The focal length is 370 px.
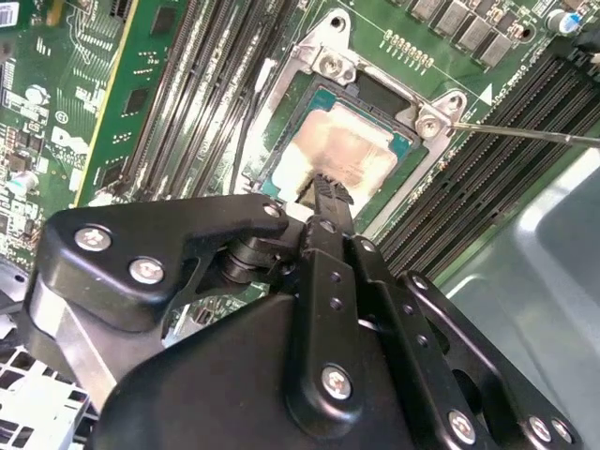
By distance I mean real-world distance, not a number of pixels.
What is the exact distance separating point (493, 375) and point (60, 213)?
4.12 inches

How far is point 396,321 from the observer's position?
8.7cm

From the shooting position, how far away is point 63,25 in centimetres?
13.7

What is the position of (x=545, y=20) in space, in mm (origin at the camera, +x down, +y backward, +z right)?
(-73, -132, 88)

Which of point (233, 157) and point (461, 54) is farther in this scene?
point (233, 157)

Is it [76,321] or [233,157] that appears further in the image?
[233,157]

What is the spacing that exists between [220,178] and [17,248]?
4.86 inches

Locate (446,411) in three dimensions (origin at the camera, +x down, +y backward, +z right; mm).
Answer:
(34, -67, 27)

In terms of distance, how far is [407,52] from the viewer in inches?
5.46

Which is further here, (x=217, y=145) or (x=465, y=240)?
(x=465, y=240)

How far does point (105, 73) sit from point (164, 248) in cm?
10.6

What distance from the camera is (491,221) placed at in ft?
0.582

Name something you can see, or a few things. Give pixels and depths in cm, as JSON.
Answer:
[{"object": "thin locking lever", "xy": [525, 134], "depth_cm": 11.4}, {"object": "cpu", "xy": [350, 147], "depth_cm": 15.0}]

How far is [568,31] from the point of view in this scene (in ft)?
0.415

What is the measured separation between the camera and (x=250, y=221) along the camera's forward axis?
0.104 metres

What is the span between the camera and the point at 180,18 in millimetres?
128

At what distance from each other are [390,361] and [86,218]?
0.070 m

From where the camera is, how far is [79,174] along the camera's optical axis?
17.1 centimetres
